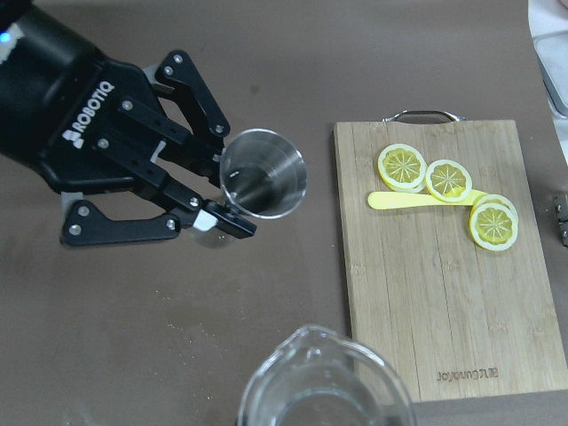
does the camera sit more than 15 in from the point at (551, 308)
Yes

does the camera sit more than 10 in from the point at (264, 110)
Yes

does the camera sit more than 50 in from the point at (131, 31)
No

